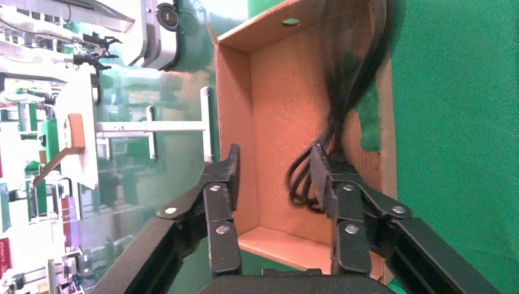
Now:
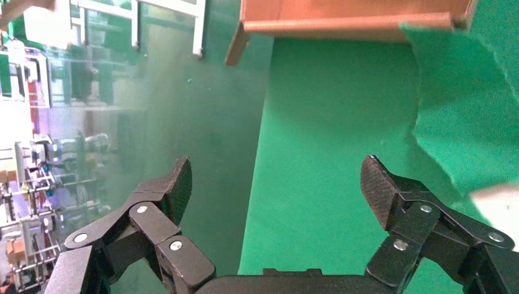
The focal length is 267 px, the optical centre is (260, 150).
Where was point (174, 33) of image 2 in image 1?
[186, 143]
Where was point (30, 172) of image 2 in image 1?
[62, 289]
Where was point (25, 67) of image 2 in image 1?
[59, 185]
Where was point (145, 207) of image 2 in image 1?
on the gripper
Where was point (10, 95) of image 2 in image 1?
[45, 214]
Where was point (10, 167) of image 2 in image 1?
[43, 288]
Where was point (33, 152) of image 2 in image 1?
[65, 266]
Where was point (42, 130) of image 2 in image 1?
[74, 242]
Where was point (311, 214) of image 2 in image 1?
out of view
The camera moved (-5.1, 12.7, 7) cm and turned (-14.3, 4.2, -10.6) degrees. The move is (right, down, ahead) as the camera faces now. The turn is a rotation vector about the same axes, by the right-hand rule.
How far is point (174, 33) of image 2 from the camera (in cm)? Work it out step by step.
Match in image 1: (186, 143)
Lens distortion: small
Corrected for the turn = (186, 143) rotated by (14.3, -4.2, 10.6) degrees = (170, 57)
Parallax in y = 57 − 33 = 24 px
Pixels from centre = 57 − 150 = -93 px
Depth = (focal length × move down − pixels from centre × move ahead) / parallax = (267 × 12.7 − (-93) × 7) / 24 = (3390.9 − (-651)) / 24 = 4041.9 / 24 = 168.4 cm
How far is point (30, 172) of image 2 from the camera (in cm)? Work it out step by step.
Match in image 1: (62, 289)
Lens distortion: small
Corrected for the turn = (62, 289) rotated by (14.3, -4.2, 10.6) degrees = (31, 180)
Parallax in y = 180 − 172 = 8 px, too small to triangulate
Depth ≈ 355.5 cm
